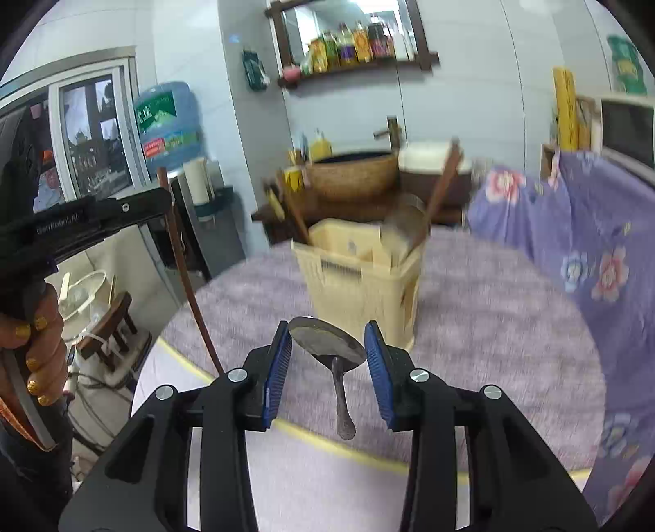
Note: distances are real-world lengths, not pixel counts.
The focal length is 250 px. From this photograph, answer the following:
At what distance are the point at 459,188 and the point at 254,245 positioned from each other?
0.914 m

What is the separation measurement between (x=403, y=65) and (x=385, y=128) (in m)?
0.328

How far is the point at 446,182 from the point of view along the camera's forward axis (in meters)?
0.202

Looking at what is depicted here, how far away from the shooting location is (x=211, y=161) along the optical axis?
97.5 centimetres

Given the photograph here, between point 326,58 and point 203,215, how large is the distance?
86.8 centimetres

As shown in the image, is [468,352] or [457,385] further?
[468,352]

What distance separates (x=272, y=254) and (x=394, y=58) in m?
0.938

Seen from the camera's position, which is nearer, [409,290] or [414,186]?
[409,290]

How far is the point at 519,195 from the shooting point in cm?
56.3

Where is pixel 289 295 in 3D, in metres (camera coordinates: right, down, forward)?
(-0.074, 0.060, 0.471)

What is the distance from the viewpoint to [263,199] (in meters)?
1.065

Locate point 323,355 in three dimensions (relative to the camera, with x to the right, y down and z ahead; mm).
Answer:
(-3, 48, 126)

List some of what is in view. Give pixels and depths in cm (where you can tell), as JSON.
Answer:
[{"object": "floral purple cover", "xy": [593, 245]}, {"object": "metal spoon", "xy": [327, 343], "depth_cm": 12.3}, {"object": "purple woven cloth", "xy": [491, 327], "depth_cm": 30.8}, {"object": "cream plastic utensil holder", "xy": [360, 286], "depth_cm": 24.8}]

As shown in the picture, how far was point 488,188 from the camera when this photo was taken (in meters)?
0.637

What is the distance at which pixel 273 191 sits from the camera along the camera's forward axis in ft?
0.922

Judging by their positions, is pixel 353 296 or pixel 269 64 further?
pixel 269 64

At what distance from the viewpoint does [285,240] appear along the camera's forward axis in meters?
1.023

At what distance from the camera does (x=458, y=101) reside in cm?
83.9
